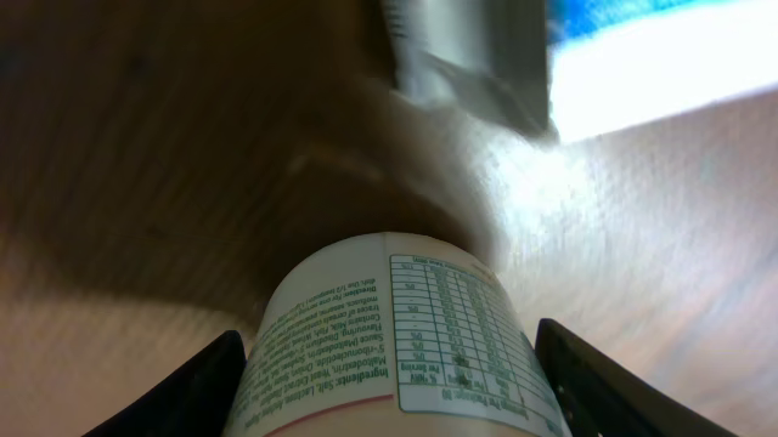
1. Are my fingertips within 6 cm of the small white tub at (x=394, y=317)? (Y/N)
Y
